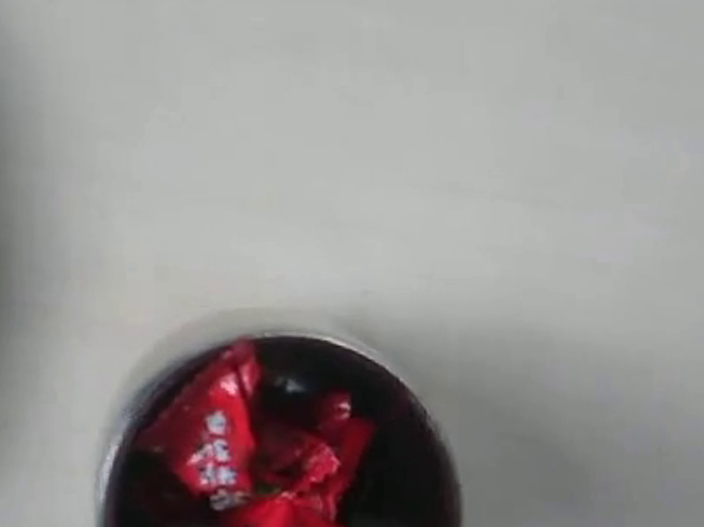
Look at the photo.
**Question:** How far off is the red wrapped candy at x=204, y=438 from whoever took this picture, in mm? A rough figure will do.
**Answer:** approx. 158 millimetres

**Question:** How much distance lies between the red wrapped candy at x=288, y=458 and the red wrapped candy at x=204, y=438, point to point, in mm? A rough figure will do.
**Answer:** approx. 18 millimetres

